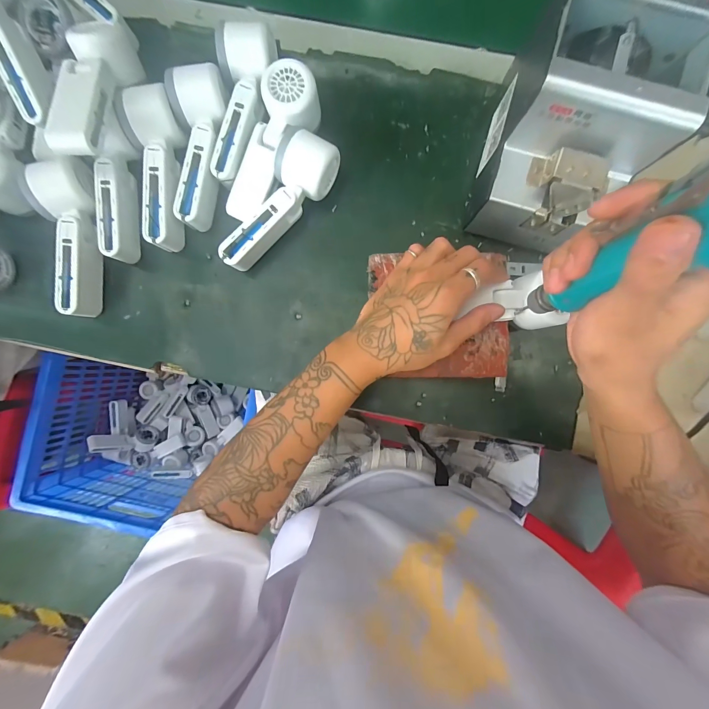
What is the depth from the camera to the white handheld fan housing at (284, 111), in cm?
37.4
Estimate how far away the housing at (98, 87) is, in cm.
34.0
